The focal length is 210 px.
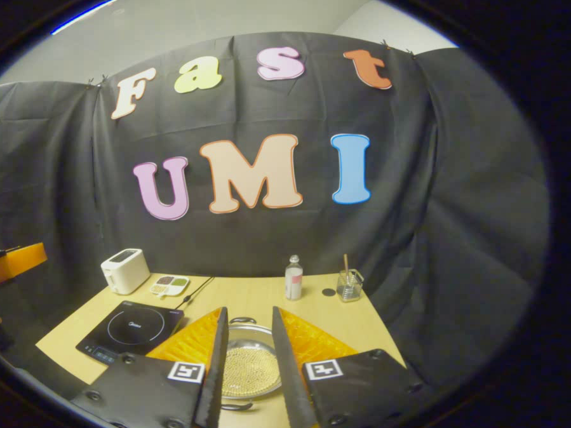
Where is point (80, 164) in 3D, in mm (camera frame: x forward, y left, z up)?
(527, 878, 277)

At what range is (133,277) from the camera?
0.62 m

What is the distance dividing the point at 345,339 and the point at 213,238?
0.62 metres

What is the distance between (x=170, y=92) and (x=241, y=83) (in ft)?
0.94

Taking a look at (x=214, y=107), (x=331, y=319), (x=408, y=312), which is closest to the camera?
(x=331, y=319)

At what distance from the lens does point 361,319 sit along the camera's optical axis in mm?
527

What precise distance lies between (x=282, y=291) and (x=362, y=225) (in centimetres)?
42.0

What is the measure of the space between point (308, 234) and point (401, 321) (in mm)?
762

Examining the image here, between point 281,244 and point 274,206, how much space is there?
0.17m

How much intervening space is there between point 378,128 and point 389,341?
2.681ft

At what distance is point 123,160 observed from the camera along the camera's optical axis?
0.61 meters

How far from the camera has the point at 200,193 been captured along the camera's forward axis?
70.4cm

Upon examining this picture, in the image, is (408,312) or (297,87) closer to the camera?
(297,87)

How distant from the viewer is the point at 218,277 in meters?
0.78

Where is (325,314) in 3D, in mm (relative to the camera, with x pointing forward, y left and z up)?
(567, -141, -355)

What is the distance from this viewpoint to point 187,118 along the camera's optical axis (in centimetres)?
62.4

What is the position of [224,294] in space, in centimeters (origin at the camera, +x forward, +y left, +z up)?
(67.0, 21.4, -33.6)

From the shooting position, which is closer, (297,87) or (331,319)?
(331,319)

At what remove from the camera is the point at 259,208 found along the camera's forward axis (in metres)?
0.74

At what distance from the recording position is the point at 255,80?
62.4 cm

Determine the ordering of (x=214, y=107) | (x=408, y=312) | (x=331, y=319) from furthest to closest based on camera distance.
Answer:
(x=408, y=312) → (x=214, y=107) → (x=331, y=319)

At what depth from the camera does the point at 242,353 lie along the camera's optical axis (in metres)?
0.39

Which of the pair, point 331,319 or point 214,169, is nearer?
point 331,319
